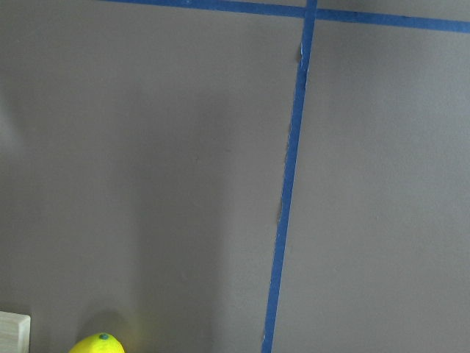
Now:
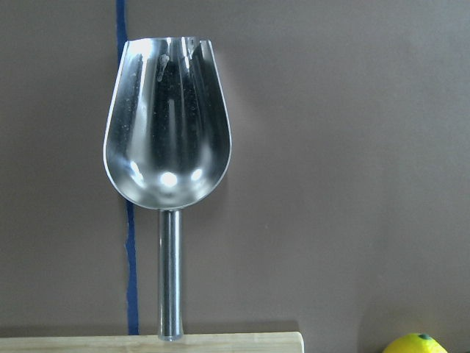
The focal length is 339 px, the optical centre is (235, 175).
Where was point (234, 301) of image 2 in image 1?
out of view
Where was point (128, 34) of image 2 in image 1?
out of view
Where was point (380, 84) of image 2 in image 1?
[115, 122]
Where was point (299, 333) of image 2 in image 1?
[28, 316]
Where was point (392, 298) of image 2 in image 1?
[107, 302]
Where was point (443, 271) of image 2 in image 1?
[150, 287]
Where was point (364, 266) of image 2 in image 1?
[87, 271]
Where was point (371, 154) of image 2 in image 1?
[101, 179]
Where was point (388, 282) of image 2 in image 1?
[105, 288]
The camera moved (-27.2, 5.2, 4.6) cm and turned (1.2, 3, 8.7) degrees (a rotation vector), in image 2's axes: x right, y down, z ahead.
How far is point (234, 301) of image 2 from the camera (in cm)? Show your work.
Same point in image 1: out of view, so can't triangulate
Depth ≈ 30.6 cm
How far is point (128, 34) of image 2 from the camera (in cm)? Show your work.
Same point in image 1: out of view, so can't triangulate
Depth ≈ 29.7 cm
